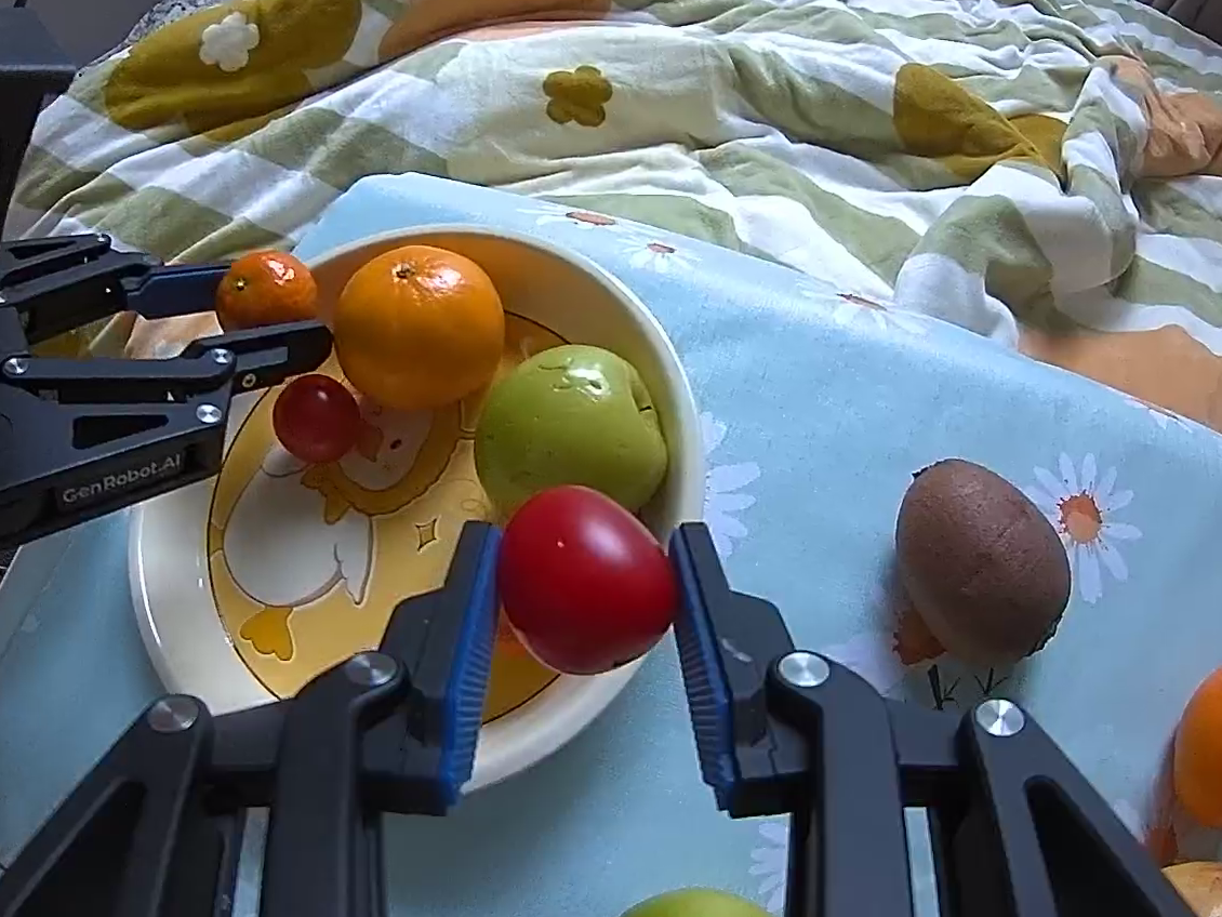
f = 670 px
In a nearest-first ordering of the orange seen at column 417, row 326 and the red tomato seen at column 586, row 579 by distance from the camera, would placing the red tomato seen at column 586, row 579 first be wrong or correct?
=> correct
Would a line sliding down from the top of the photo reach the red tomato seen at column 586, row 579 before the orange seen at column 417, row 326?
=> no
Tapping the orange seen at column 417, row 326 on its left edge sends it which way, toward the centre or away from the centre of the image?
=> toward the centre
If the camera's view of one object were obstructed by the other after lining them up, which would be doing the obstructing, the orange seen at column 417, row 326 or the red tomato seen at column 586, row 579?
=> the red tomato
